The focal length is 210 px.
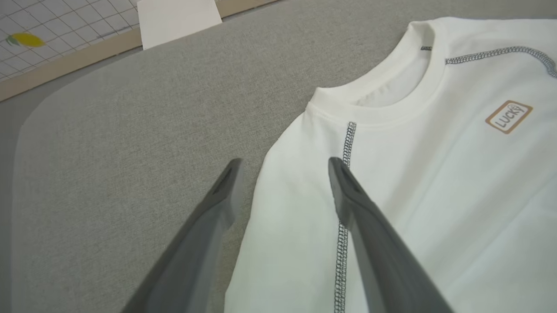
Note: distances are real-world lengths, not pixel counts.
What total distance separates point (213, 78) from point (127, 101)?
10.3 centimetres

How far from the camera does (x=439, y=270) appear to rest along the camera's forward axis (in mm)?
158

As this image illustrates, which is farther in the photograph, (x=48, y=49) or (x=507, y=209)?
(x=48, y=49)

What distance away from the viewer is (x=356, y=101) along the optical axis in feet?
0.666

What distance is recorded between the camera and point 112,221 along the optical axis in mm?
195

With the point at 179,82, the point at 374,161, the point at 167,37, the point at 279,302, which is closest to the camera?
the point at 279,302

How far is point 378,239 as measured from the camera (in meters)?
0.064

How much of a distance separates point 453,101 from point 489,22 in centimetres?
12.8

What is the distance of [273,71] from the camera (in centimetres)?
22.8

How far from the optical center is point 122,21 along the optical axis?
642mm

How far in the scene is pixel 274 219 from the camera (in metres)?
0.178

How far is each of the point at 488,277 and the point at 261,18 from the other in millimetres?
341

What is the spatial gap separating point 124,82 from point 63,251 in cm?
19.0

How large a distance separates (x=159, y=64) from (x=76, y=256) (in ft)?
0.717

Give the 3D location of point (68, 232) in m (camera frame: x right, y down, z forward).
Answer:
(-0.206, 0.084, 0.199)

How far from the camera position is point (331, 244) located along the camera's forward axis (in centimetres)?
16.9

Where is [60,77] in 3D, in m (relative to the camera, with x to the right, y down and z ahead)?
(-0.779, -0.252, 0.725)

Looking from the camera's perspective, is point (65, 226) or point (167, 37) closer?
point (65, 226)

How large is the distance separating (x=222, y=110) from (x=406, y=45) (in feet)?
0.674

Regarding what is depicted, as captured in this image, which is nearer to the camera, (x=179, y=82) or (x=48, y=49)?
(x=179, y=82)

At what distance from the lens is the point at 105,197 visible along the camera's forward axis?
0.666 feet

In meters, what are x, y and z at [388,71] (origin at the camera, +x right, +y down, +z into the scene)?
(0.111, -0.077, 0.212)

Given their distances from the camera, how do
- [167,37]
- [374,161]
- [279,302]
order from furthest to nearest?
1. [167,37]
2. [374,161]
3. [279,302]
